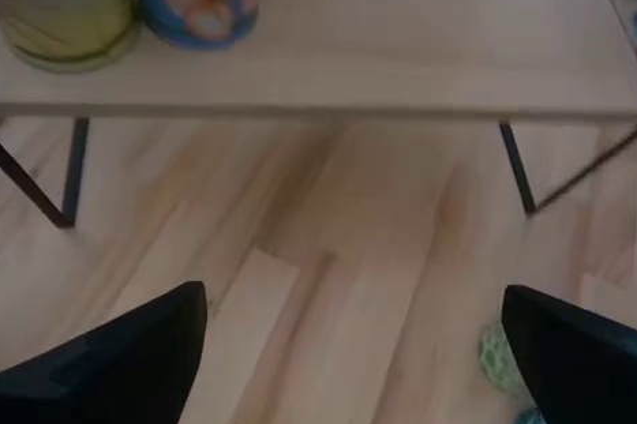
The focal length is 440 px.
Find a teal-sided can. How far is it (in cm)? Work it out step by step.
Position in the image: (199, 14)
Edges: (145, 15), (257, 15)
Span in pixels = 257 - 145 = 112 px
Actual span ≈ 5.9 cm
Depth = focal length × actual span / span in pixels = 440 × 5.9 / 112 = 23.2 cm
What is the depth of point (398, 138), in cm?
42.2
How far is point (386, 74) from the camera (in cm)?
25.7
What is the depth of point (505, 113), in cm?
26.3
